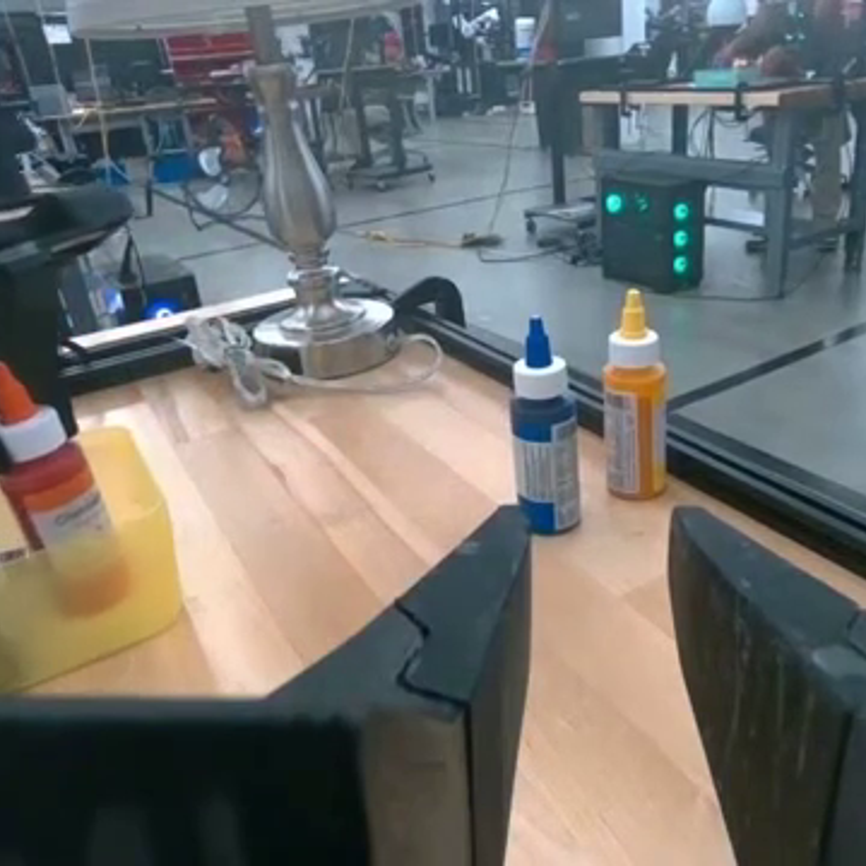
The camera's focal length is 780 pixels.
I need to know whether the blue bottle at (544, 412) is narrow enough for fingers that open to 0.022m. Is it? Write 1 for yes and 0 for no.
0
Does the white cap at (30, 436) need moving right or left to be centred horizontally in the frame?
right
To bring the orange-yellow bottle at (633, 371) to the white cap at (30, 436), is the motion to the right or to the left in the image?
left
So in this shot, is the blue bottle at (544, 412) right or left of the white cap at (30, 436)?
right
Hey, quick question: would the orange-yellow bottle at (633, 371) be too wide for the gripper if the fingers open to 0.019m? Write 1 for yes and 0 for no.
1
